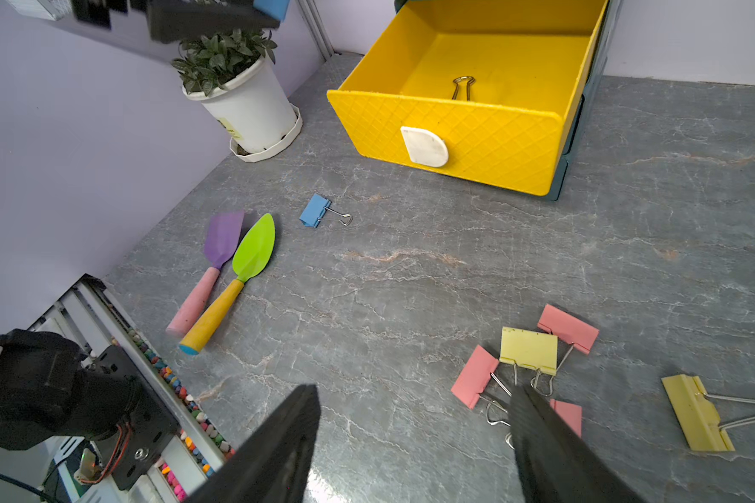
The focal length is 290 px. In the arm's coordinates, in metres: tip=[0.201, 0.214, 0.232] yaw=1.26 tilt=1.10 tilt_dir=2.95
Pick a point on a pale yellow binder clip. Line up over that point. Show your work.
Pale yellow binder clip: pixel (528, 349)
Where the gripper would land: (465, 440)
Error right in the image ≈ 0.069 m
Error up in the image ≈ 0.067 m
Image right, in the arm's axes = (cos(yaw), sin(yaw)) = (cos(1.26), sin(1.26)) = (0.306, 0.952)
Image up, in the arm's axes = (-sin(yaw), cos(yaw)) = (-0.952, 0.306)
Move = error right · image right + error up · image up = 0.069 · (0.306, 0.952) + 0.067 · (-0.952, 0.306) = (-0.043, 0.086) m
New position = tip + move = (0.201, 0.214) + (-0.043, 0.086) = (0.158, 0.300) m
Length of the move = √((-0.043)² + 0.086²) = 0.096 m
Already lined up (within 0.02 m)? 0.096 ≥ 0.02, so no
